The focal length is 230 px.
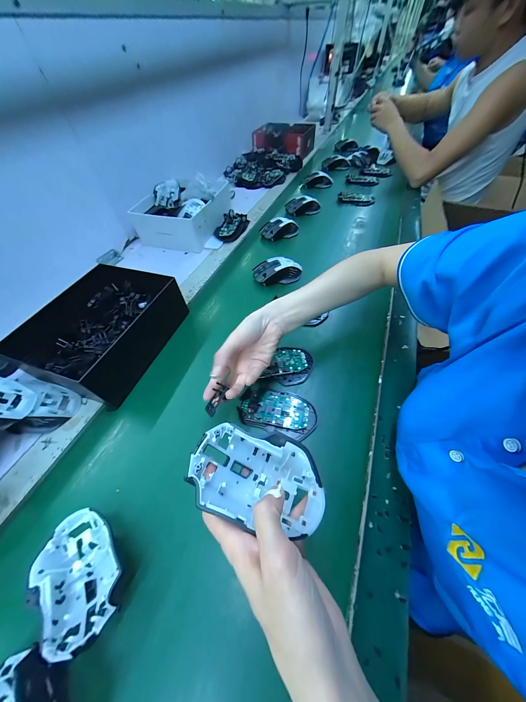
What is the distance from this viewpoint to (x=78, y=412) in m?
0.362

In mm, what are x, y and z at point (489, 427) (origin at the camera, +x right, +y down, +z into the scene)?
(192, 64, 194)

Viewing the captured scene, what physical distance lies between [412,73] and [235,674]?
292.8 centimetres

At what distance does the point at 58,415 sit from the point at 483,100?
1.243 meters

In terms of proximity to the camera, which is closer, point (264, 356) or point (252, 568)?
point (252, 568)

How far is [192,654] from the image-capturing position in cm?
21.7

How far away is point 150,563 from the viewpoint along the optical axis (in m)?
0.263

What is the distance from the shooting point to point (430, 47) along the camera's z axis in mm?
1591

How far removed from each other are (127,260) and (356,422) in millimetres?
678

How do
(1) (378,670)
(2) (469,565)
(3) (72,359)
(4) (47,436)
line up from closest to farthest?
(2) (469,565) → (1) (378,670) → (4) (47,436) → (3) (72,359)

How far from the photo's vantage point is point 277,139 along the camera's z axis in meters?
0.992

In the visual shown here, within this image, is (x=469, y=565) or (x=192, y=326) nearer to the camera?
(x=469, y=565)

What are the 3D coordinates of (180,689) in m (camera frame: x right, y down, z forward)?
(-0.073, 0.300, 0.203)

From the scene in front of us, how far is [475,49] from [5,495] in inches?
57.01

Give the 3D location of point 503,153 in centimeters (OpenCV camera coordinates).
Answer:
(77.3, -63.5, 73.6)

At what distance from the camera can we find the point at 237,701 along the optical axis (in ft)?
0.656

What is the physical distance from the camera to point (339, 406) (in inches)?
15.84

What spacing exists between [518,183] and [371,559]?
1585 mm

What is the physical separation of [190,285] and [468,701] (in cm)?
138.9

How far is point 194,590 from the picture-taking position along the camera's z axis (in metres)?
0.253

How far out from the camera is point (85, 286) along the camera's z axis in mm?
445

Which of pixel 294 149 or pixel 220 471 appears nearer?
pixel 220 471

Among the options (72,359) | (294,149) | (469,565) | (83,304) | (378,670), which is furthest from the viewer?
(294,149)
